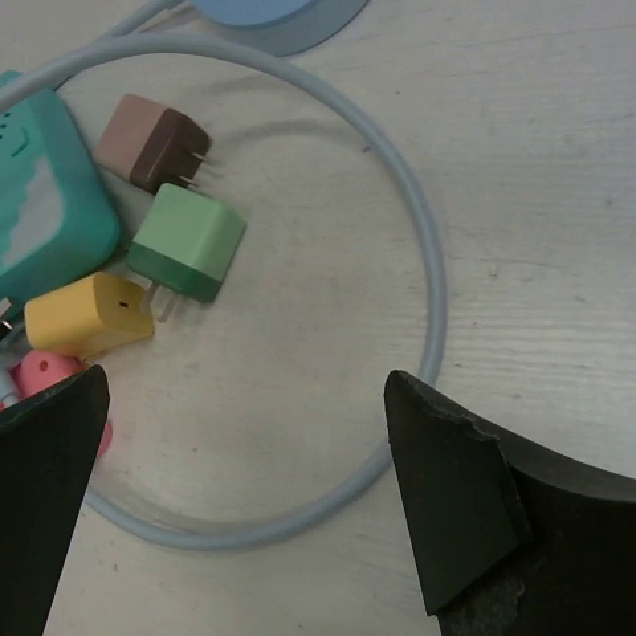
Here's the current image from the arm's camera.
Q: Would the pink socket block at pixel <41, 370> mostly fit inside a crop of the image's left half?
A: yes
Q: In a sideways sweep starting at the far right edge of the camera view, does the gripper line up with the yellow plug after or before its current spot?
A: after
Q: Scanning this photo from bottom to top, which of the pink socket block at pixel <41, 370> or the teal power strip at pixel <32, 224> do you reach last?
A: the teal power strip
Q: Rotate this picture by 180°. Which side is the round blue power strip at pixel <282, 27> on relative to the yellow plug, left or right?
A: left
Q: If the image were flipped so that left becomes right, which side of the pink socket block at pixel <41, 370> would the round blue power strip at pixel <282, 27> be on, right or left?
A: left
